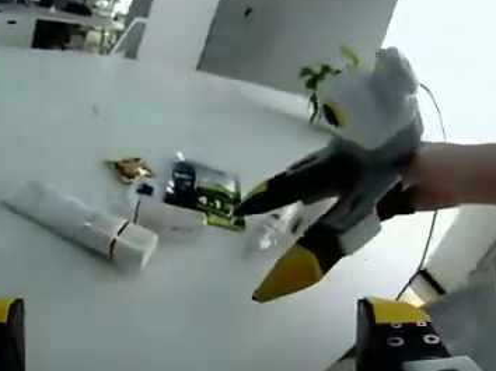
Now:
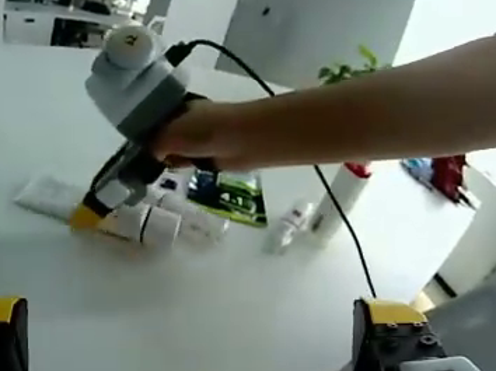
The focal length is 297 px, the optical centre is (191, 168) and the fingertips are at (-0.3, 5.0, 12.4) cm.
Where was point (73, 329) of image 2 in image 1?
[63, 332]
